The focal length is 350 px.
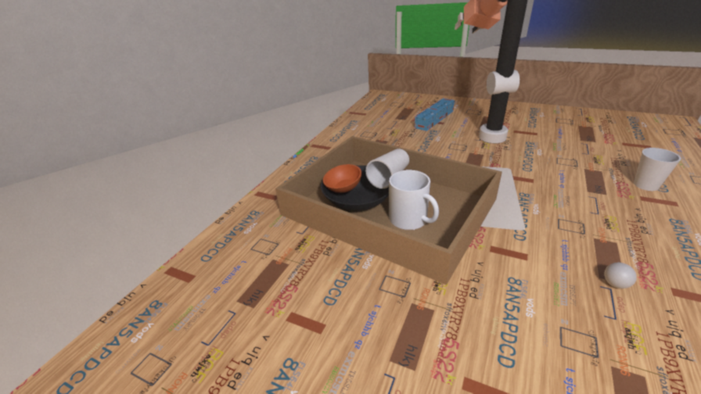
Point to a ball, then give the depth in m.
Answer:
(620, 275), 0.572 m

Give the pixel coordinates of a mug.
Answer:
(411, 202)

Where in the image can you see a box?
[433,114]

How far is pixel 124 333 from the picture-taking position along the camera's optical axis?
580mm

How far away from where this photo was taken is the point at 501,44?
36.19 inches

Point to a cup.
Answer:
(655, 169)

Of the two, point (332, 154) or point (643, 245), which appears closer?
point (643, 245)

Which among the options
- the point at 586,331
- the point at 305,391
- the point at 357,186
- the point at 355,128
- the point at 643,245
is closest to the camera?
the point at 305,391

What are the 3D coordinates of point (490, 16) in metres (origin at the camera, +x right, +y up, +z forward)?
(0.431, 0.559, 1.090)

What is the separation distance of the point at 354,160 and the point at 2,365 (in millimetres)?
1437

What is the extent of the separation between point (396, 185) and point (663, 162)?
0.576m

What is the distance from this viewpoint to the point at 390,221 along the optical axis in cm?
77.0

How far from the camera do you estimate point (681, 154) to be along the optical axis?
0.932 m

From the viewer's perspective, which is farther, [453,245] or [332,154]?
[332,154]

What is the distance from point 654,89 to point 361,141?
38.03 inches

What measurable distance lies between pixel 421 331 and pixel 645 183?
664 mm

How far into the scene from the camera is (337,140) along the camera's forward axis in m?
1.129

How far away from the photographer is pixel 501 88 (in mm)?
958

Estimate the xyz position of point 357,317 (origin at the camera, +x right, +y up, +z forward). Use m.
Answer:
(0.011, -0.198, 0.578)

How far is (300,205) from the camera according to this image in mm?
754

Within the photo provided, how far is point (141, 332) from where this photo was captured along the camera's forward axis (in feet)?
1.901
